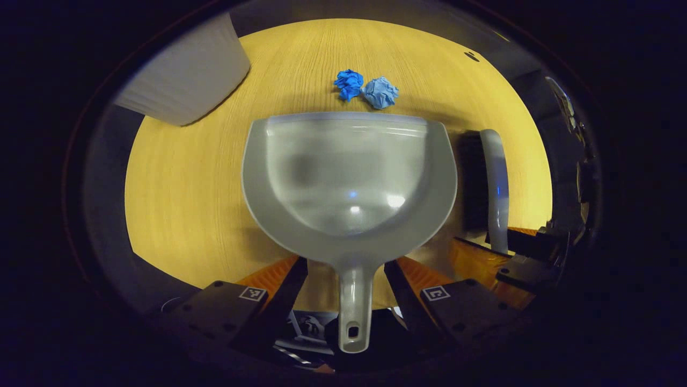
1. Estimate depth: the spot at pixel (198, 217). No need to be exact.
about 0.17 m
2. Is distance camera to the spot at pixel (219, 219) smaller than 0.33 m? (Y/N)
Y
